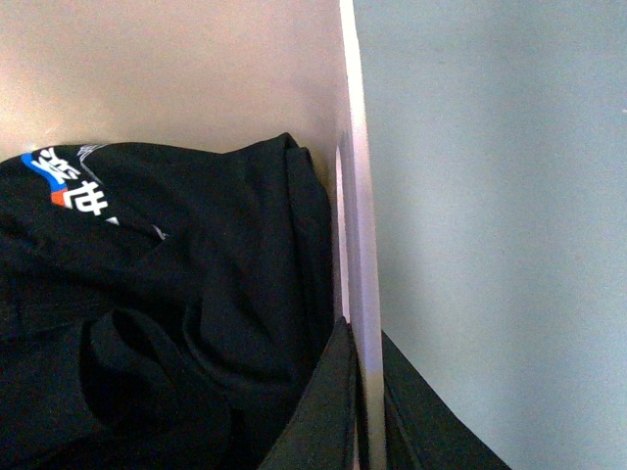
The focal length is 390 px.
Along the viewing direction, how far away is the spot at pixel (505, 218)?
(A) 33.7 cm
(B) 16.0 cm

(A)

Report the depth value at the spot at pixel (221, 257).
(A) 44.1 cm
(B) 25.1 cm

(B)

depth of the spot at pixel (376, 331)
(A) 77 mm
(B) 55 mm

(A)

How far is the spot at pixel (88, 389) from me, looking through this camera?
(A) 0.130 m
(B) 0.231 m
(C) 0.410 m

(B)

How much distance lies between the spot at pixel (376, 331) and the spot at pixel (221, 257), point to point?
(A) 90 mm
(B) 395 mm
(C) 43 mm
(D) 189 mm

(D)

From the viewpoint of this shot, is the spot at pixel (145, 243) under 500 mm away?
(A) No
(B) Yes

(B)

